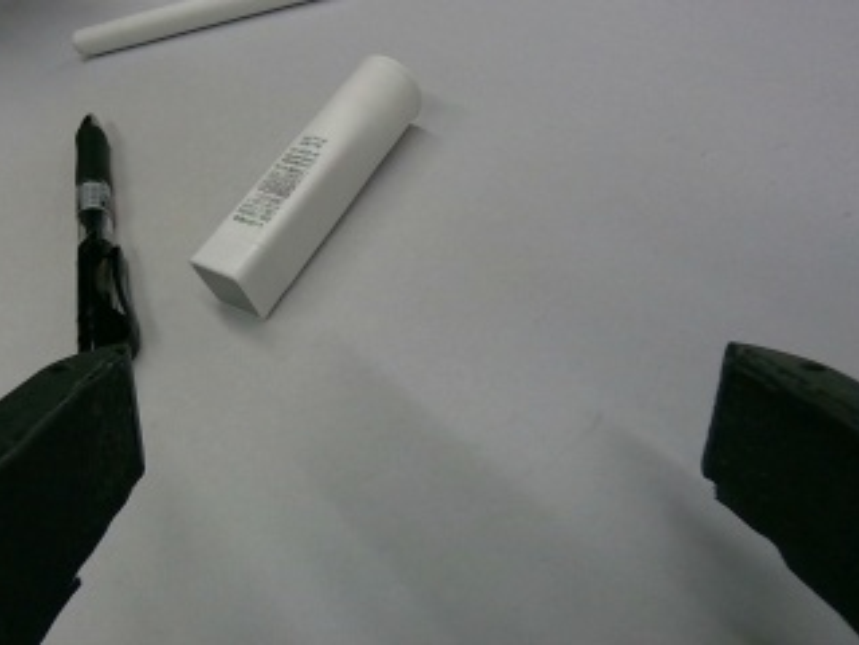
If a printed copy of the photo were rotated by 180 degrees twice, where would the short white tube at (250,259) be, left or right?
Left.
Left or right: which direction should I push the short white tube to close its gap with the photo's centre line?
Right.
